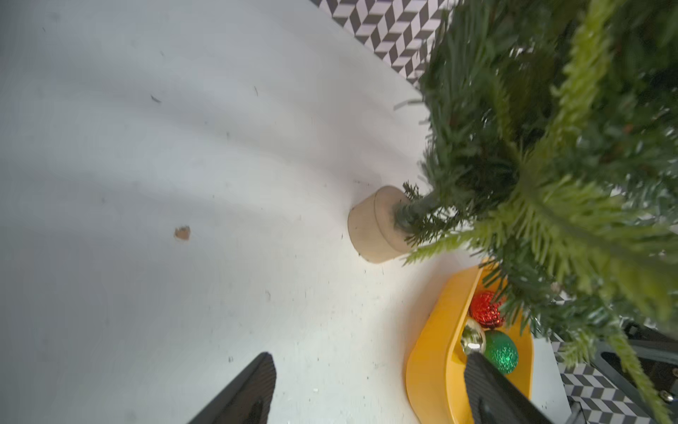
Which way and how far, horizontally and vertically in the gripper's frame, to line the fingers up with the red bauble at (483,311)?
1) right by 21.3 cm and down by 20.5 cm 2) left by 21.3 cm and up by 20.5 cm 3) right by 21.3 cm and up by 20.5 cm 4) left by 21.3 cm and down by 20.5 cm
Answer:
1)
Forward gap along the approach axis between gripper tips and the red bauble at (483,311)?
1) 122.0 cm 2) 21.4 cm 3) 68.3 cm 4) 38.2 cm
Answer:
2)
